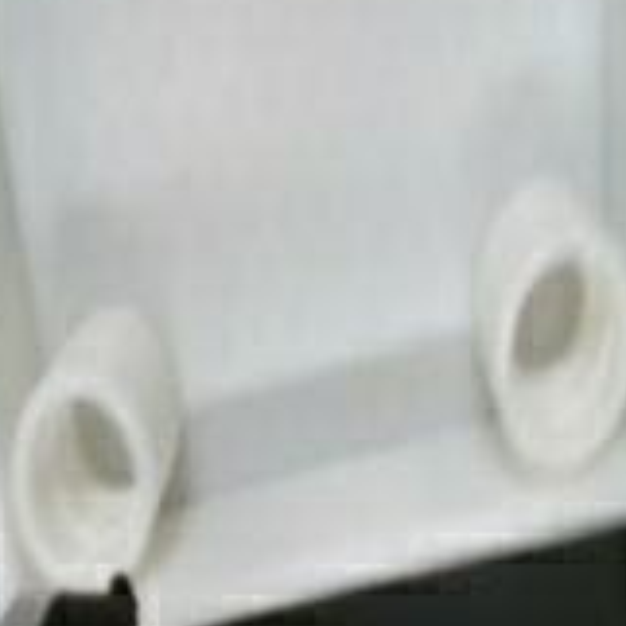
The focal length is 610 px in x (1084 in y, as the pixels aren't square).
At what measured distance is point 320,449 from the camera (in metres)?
0.175

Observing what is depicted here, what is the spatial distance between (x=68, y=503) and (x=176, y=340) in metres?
0.035

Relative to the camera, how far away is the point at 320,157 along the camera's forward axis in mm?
160

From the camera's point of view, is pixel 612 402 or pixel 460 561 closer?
pixel 612 402

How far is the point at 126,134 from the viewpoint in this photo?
160 mm

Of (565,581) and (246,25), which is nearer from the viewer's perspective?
(246,25)

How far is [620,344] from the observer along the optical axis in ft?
0.477

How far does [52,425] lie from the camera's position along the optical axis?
0.513ft

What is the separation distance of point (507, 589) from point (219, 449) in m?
0.089

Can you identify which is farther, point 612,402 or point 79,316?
point 79,316

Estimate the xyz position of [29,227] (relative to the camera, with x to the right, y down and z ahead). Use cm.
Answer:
(-7.3, -1.2, 16.5)

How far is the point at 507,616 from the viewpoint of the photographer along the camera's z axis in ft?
0.607

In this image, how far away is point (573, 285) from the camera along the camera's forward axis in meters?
0.161

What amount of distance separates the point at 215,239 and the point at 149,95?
2.6 centimetres

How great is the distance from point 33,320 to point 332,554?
86 mm

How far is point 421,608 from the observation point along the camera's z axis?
185mm

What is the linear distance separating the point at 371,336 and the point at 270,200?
3.5 centimetres

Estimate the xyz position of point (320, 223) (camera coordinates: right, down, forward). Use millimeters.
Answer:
(2, -13, 163)

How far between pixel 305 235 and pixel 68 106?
0.062m

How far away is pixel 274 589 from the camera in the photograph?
153 millimetres

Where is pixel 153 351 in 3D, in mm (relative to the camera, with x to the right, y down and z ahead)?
(-42, 6, 166)
